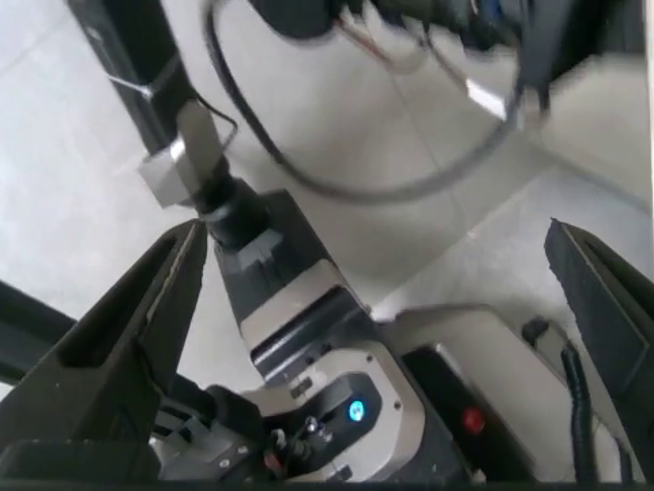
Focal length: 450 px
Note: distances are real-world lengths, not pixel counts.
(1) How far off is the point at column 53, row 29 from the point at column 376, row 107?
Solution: 50.8cm.
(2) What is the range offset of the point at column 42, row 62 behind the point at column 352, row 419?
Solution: 15.8cm.
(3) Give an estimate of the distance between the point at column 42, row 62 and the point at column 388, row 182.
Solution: 61.5cm.
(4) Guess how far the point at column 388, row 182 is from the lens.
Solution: 93.2cm.
